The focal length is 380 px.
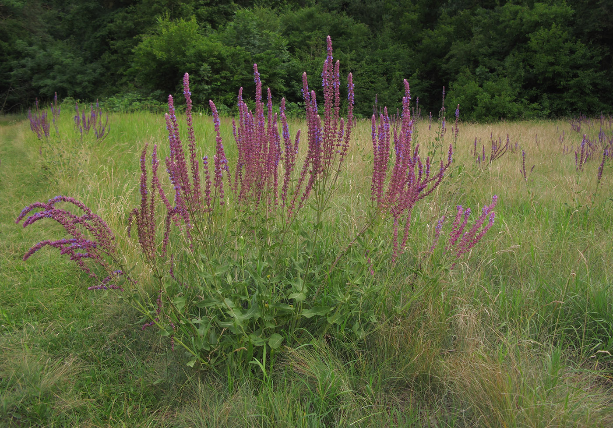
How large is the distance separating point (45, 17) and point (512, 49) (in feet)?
95.5

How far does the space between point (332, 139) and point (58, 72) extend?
26.8m

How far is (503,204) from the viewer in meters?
4.52

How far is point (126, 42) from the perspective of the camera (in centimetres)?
2150

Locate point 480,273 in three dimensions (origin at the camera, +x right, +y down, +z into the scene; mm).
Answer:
(1279, 434, 2805)

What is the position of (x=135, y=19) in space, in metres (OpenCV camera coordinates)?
(-9.61, -10.90, 21.41)

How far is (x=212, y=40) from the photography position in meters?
14.9

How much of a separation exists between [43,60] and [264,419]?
28.0 metres

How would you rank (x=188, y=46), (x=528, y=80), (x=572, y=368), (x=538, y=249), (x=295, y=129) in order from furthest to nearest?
(x=528, y=80) → (x=188, y=46) → (x=295, y=129) → (x=538, y=249) → (x=572, y=368)

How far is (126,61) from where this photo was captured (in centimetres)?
2225

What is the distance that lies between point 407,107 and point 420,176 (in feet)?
1.89

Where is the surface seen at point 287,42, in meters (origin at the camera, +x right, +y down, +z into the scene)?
(-0.85, -7.84, 17.44)

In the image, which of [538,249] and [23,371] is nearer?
[23,371]

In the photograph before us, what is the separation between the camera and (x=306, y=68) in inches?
707

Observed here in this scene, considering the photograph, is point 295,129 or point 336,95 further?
point 295,129

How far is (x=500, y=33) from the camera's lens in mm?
19578

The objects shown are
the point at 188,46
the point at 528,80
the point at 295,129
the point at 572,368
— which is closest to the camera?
the point at 572,368

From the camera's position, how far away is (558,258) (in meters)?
3.05

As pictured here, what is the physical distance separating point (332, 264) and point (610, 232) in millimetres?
2731

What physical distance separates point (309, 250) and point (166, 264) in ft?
4.98

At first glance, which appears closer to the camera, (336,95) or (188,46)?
(336,95)

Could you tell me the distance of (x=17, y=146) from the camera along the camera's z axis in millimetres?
10078

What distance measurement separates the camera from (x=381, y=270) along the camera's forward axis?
2914mm
